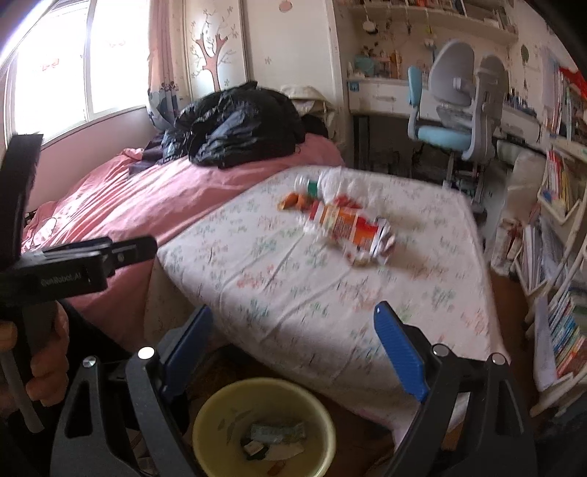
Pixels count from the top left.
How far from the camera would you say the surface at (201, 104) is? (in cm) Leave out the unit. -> 79.9
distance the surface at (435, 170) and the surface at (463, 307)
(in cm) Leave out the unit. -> 145.5
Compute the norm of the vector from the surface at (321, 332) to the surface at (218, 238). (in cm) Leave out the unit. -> 23.7
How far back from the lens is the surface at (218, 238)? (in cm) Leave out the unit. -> 35.9
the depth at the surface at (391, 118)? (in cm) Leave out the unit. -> 139.8
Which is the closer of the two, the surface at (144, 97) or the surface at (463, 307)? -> surface at (463, 307)
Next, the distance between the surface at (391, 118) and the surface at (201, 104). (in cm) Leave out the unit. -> 134.2
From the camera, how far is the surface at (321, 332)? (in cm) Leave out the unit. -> 20.2
